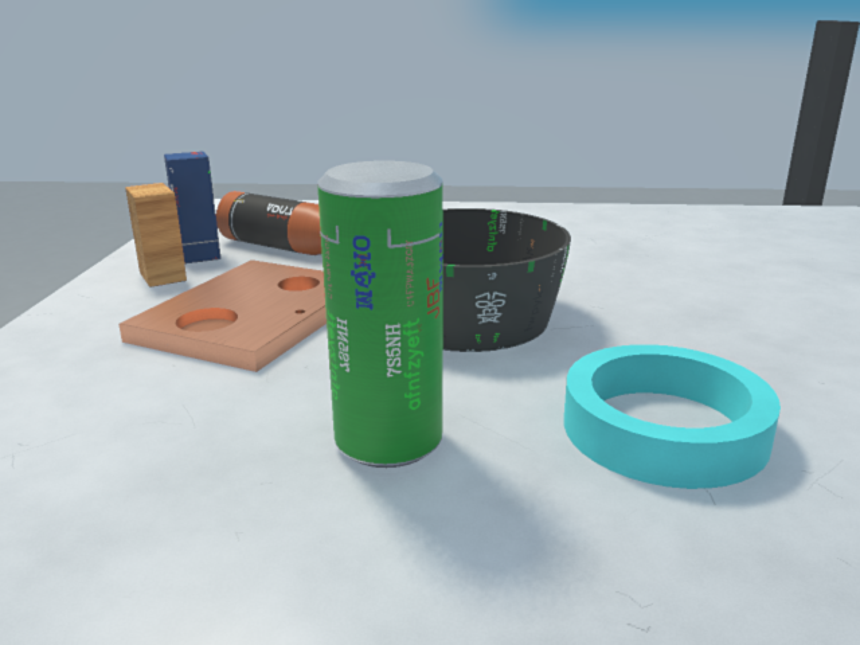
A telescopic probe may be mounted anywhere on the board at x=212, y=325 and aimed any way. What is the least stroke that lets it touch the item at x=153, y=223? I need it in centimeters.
about 3.9 centimetres
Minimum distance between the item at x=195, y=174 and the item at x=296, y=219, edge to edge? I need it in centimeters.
about 1.4 centimetres
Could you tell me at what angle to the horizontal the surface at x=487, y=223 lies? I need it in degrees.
about 83°
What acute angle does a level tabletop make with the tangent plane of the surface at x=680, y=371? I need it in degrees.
about 90°
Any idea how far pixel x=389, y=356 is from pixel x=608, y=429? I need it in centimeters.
about 10.6 centimetres
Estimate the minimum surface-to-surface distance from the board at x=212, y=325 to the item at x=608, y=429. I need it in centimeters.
about 17.8 centimetres
